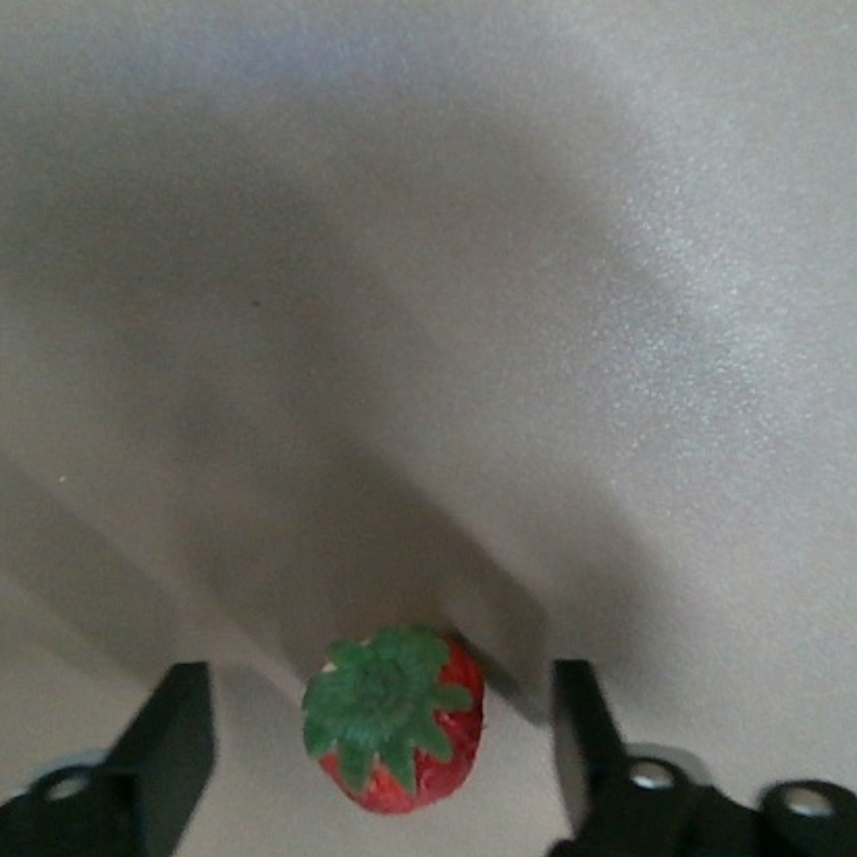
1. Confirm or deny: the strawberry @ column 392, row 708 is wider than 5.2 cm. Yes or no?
No.
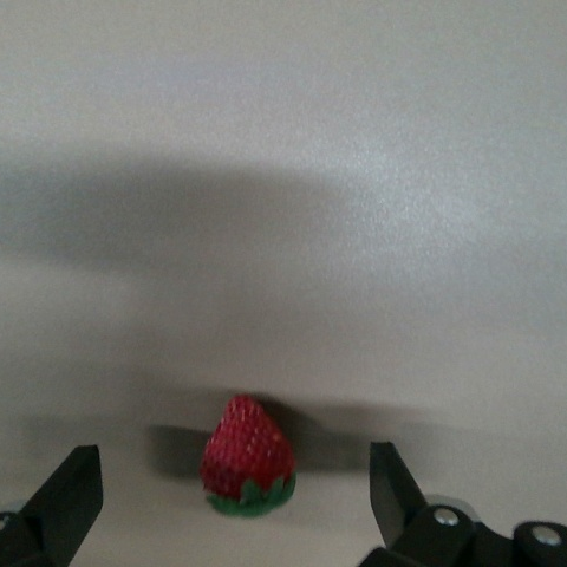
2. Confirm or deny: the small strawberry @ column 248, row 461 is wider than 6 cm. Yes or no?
No.
